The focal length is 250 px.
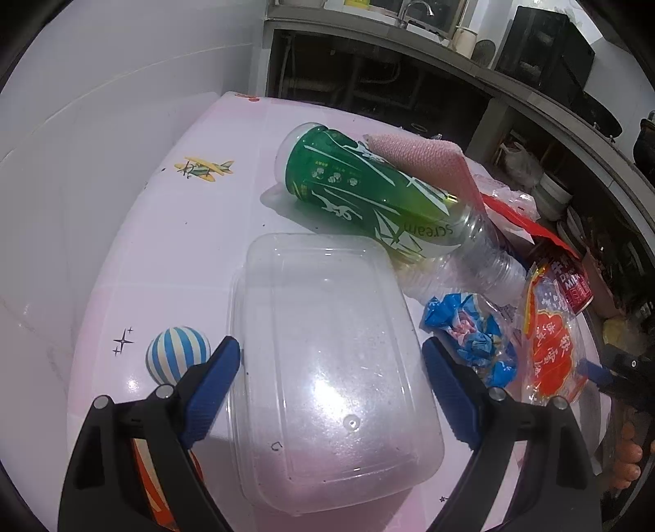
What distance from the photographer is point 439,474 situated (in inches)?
4.19

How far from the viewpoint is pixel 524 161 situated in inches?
27.90

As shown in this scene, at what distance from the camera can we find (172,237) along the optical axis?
171 mm

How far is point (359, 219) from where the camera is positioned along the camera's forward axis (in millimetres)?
187

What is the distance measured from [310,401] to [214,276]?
0.336 feet

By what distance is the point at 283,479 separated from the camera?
9.6 cm

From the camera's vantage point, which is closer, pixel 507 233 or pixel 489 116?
pixel 507 233

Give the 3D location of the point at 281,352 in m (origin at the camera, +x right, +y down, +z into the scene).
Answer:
(-0.027, 0.046, 0.140)

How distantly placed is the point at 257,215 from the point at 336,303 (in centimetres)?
10.0

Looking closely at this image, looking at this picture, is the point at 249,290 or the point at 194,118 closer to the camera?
the point at 249,290

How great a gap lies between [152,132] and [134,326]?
228 millimetres

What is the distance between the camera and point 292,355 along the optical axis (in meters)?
0.140

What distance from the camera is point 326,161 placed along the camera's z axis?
0.571 feet

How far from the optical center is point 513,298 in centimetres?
15.2

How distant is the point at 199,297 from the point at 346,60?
1.401m

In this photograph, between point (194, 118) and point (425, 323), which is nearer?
point (425, 323)

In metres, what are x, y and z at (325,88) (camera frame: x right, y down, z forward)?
(-0.011, -1.033, 1.128)
